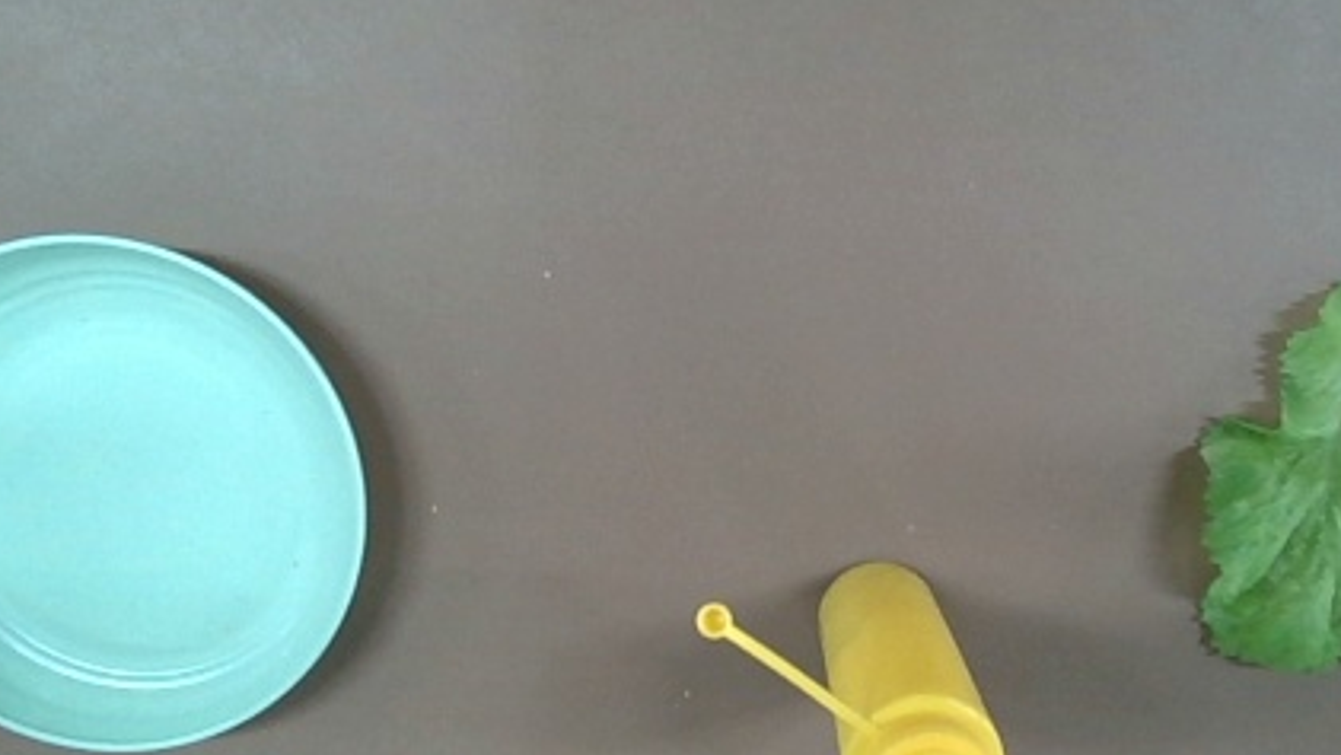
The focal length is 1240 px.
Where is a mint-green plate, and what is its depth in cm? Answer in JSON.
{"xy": [103, 498], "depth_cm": 47.7}
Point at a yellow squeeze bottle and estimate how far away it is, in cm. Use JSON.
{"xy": [925, 753], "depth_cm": 34.9}
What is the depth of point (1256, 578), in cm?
47.5
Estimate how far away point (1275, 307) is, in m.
0.477
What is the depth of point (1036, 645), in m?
0.499
